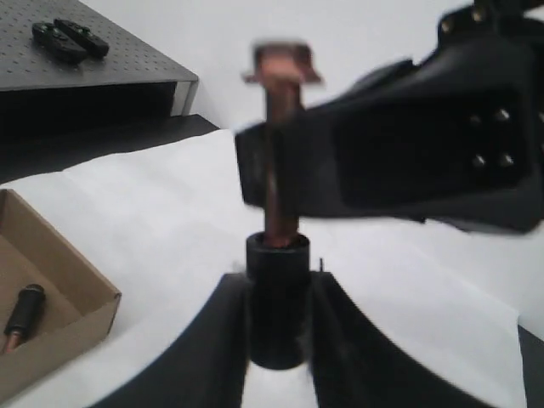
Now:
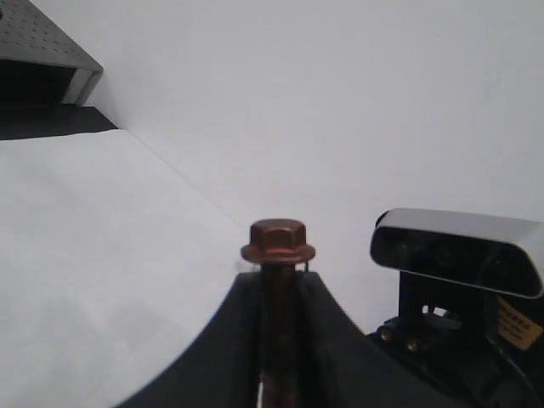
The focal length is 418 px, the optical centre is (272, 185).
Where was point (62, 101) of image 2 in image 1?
[170, 114]
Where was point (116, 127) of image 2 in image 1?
[218, 127]
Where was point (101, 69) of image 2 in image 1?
[197, 78]
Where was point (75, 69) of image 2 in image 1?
[175, 82]
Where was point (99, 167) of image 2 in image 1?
[207, 164]
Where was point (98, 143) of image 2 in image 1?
[204, 144]
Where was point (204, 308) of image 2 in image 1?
hidden
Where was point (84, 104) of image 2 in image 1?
[189, 113]
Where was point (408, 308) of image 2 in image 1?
moved
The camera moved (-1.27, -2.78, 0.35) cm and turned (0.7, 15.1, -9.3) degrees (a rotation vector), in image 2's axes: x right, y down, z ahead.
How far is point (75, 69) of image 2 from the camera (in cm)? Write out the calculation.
Match in image 1: (175, 82)
Lens distortion: small
Without the rotation = (175, 82) rotated by (-0.7, -15.1, 9.3) degrees = (70, 52)
Disparity in y = 52 - 69 = -17 px
Pixels from centre = 52 - 185 = -133 px
Depth = (focal length * move down - pixels from centre * move ahead) / disparity = (418 * (-2.78) - (-133) * 0.35) / (-17) = (-1162.04 - (-46.55)) / (-17) = -1115.49 / (-17) = 65.6 cm
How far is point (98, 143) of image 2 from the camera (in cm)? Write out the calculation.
Match in image 1: (204, 144)
Lens distortion: small
Without the rotation = (204, 144) rotated by (-0.7, -15.1, 9.3) degrees = (92, 125)
Disparity in y = 125 - 143 = -18 px
Pixels from centre = 125 - 185 = -60 px
Depth = (focal length * move down - pixels from centre * move ahead) / disparity = (418 * (-2.78) - (-60) * 0.35) / (-18) = (-1162.04 - (-21)) / (-18) = -1141.04 / (-18) = 63.4 cm
